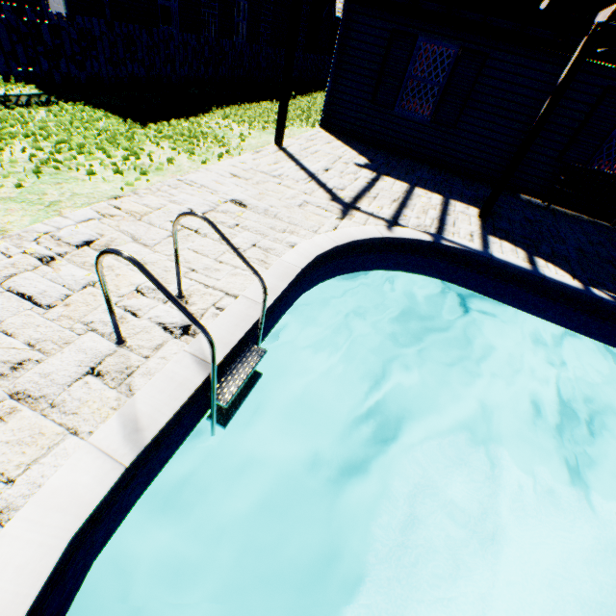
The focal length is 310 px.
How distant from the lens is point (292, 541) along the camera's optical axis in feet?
12.4

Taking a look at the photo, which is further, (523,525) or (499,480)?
(499,480)

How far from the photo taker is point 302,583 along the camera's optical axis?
3.51 meters

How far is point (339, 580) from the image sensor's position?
360 centimetres

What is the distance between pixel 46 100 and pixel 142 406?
773 centimetres

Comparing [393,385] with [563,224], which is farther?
[563,224]

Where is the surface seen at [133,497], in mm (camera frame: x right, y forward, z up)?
(-1222, 2154, -1323)

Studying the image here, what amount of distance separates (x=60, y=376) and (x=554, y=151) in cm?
1068

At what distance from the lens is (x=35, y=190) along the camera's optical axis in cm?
388

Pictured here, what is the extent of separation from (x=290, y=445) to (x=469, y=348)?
156 inches

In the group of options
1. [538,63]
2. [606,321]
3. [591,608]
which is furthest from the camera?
[538,63]

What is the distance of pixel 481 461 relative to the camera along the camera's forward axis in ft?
16.7

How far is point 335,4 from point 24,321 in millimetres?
31123

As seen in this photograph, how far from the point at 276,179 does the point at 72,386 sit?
469 cm

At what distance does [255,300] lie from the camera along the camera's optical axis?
305cm

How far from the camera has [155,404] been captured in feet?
6.84

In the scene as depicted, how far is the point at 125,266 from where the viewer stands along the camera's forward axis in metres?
3.10

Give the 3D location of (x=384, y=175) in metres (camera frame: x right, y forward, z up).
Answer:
(1.79, 7.20, 3.10)

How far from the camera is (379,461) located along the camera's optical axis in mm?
4746

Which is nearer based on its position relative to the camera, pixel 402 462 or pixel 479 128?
pixel 402 462

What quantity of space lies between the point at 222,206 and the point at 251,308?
221 cm

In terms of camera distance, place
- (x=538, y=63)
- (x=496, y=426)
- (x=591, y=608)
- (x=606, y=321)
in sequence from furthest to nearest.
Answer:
(x=538, y=63) > (x=496, y=426) > (x=606, y=321) > (x=591, y=608)

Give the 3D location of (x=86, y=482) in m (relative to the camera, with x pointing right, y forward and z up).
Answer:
(-1.22, 1.69, -0.96)
